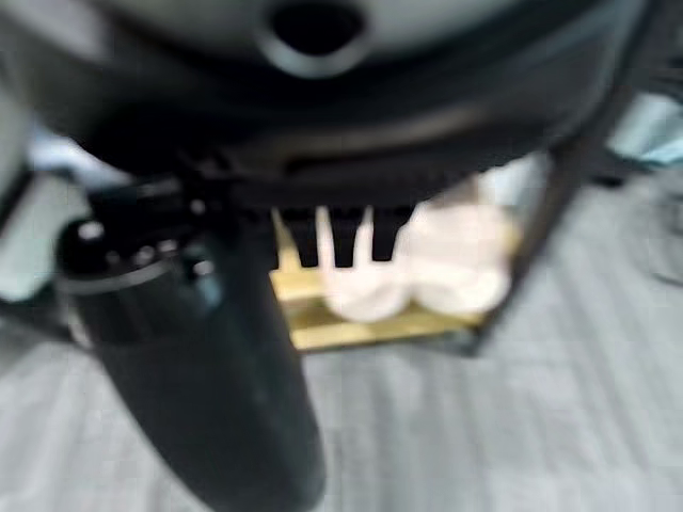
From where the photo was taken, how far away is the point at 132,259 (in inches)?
2.50

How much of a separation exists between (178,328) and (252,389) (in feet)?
0.088

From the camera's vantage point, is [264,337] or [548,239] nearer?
[264,337]

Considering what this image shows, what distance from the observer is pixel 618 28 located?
0.147 ft

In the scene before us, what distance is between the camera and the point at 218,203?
72mm

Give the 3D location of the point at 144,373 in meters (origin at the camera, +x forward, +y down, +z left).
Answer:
(0.071, 0.024, 0.043)

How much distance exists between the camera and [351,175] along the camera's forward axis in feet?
0.202

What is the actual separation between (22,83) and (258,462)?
0.323ft

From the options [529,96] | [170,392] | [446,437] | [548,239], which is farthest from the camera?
[446,437]

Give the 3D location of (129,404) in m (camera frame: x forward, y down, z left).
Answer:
(0.079, 0.034, 0.052)

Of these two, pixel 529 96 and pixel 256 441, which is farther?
pixel 256 441

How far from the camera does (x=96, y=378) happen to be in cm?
72.5

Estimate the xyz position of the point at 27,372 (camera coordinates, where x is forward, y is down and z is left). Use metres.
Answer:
(0.778, 0.262, 0.765)

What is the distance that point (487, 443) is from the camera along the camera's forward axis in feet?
1.675

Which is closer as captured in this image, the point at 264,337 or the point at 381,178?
the point at 381,178

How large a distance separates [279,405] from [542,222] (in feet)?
0.912

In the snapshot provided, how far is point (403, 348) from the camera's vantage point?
23.93 inches

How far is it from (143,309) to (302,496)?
0.290 ft

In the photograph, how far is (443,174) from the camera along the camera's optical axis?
0.062 metres

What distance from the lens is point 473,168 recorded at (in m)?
0.059

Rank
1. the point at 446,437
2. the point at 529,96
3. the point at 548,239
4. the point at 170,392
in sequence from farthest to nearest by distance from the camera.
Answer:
the point at 446,437 > the point at 548,239 > the point at 170,392 > the point at 529,96

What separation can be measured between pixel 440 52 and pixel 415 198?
3.0 cm
